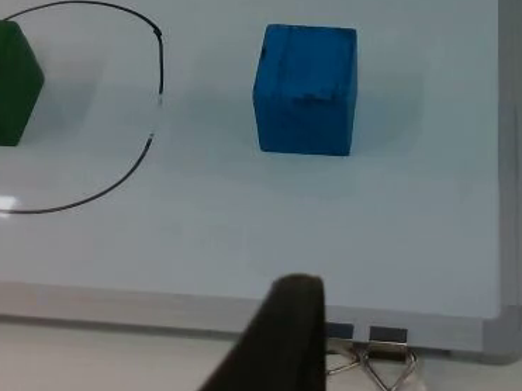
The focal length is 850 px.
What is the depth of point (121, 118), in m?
0.479
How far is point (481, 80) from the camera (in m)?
0.485
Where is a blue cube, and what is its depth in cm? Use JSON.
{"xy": [304, 87], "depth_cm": 42.0}
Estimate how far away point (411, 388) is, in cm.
38.1
